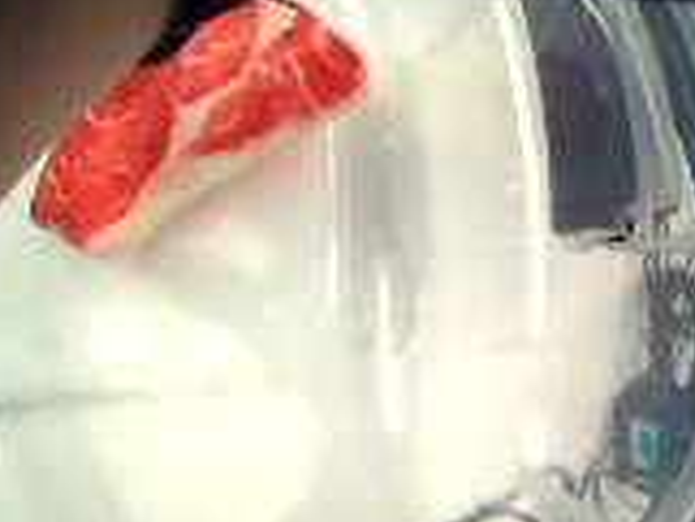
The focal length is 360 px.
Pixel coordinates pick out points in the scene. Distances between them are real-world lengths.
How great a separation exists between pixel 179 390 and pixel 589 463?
1.241 ft

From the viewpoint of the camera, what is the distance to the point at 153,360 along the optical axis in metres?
0.186

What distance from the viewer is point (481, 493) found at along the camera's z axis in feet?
0.740

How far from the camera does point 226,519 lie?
182 millimetres

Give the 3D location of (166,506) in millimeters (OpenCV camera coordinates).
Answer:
(-123, 157, 174)

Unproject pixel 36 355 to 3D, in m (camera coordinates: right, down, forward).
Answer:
(-0.206, 0.050, 0.167)

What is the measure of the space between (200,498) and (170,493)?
0.021m

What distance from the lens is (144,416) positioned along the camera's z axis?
0.179 meters

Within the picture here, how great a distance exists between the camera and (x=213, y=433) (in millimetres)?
187

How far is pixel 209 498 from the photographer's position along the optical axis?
181 mm

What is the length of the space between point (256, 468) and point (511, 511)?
0.222 meters

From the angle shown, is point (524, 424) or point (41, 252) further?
point (524, 424)

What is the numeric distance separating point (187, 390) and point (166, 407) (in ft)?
0.061

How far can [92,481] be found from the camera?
6.47 inches

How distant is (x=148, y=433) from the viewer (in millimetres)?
178

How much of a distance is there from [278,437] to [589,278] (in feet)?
0.917

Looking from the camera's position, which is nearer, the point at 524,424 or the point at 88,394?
the point at 88,394

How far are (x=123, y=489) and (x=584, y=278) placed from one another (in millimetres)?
393

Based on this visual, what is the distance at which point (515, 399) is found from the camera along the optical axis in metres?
0.236

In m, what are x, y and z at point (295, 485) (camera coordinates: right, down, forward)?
(-0.034, 0.143, 0.194)
